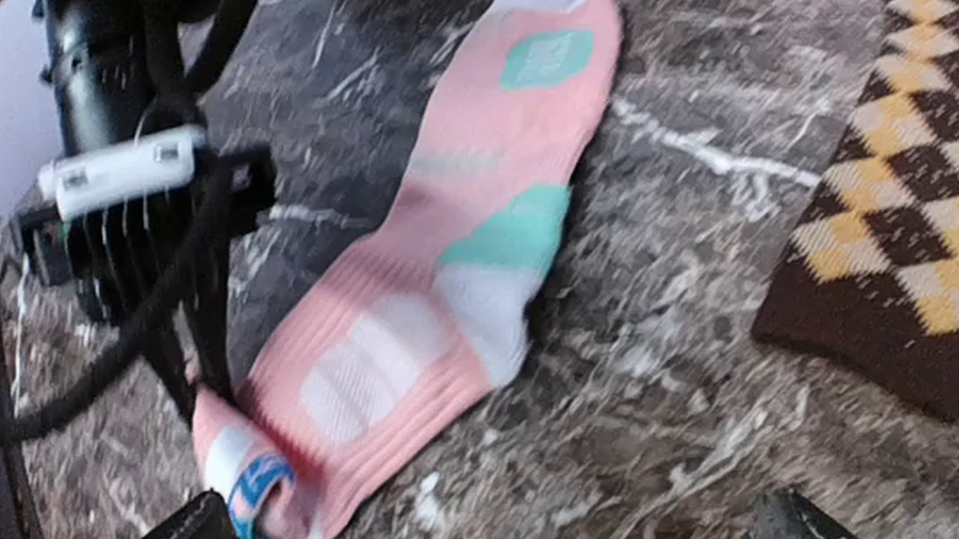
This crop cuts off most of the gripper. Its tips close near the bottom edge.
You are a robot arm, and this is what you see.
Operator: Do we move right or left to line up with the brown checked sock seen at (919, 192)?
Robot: right
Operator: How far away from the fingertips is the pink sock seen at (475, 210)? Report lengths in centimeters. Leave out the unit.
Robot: 15.6
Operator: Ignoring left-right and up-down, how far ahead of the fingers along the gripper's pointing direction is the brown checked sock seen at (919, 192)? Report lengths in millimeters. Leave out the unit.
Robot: 95
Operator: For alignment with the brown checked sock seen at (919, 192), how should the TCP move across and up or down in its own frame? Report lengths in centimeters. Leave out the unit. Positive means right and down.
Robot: 14.1, -2.6
